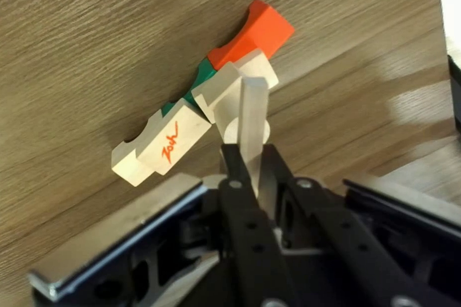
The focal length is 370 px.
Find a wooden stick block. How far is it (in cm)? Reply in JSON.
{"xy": [183, 127], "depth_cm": 27.9}
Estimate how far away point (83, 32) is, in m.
0.275
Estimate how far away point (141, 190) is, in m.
0.361
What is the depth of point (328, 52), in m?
0.316
